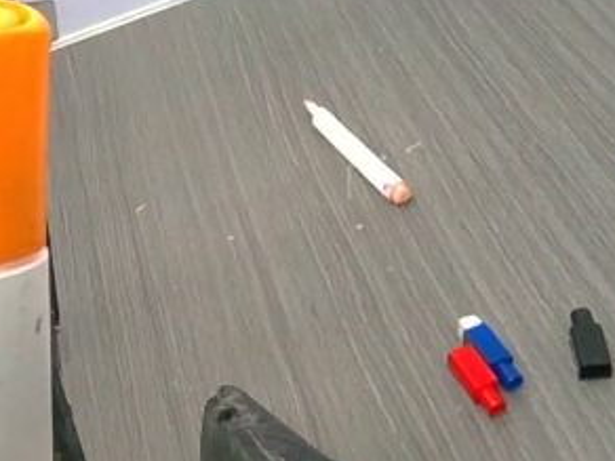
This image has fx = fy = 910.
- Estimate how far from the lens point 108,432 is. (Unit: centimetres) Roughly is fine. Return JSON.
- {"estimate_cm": 46}
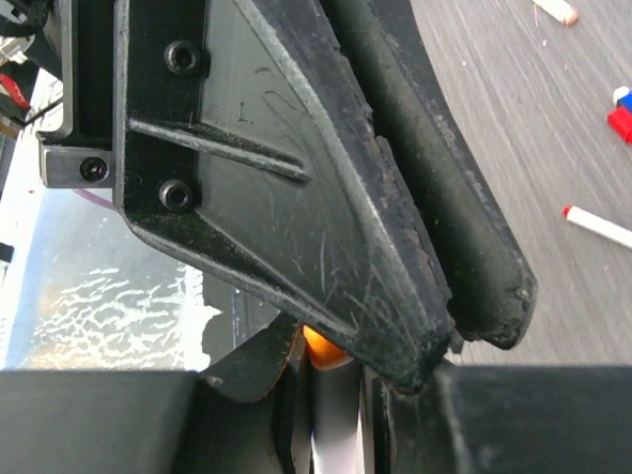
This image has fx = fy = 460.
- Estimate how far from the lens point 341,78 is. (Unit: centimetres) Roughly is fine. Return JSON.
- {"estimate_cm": 7}
